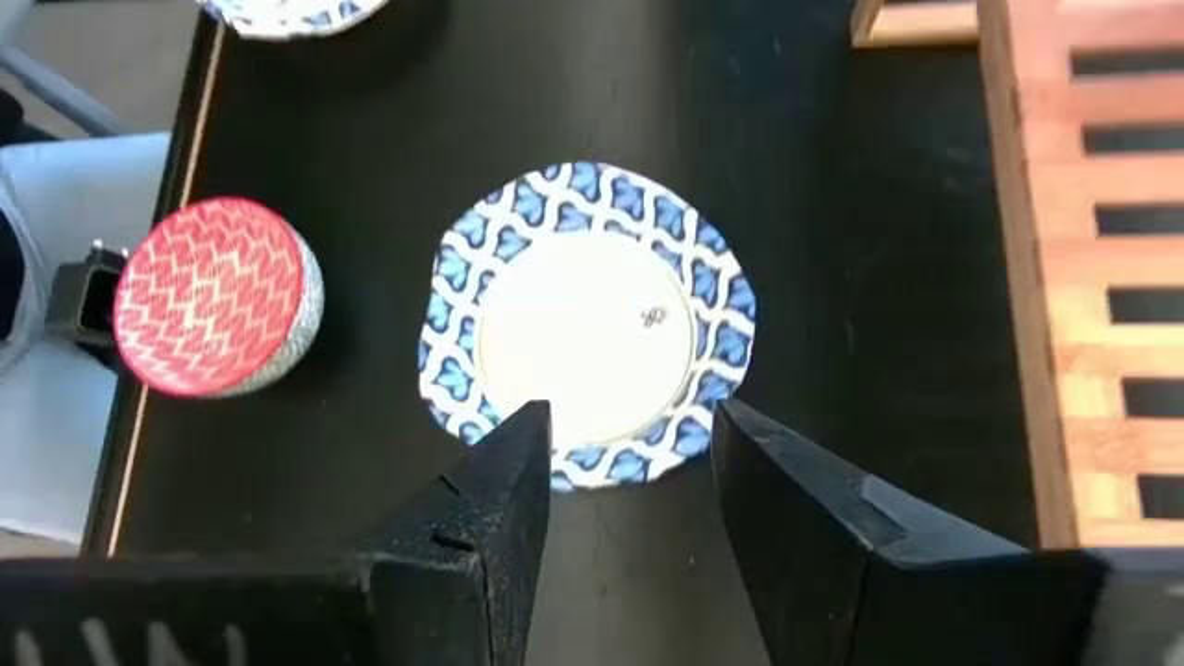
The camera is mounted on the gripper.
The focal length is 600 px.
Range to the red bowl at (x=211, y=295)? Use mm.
Approximately 352 mm.
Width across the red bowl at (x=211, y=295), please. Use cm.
Close to 12.0 cm.
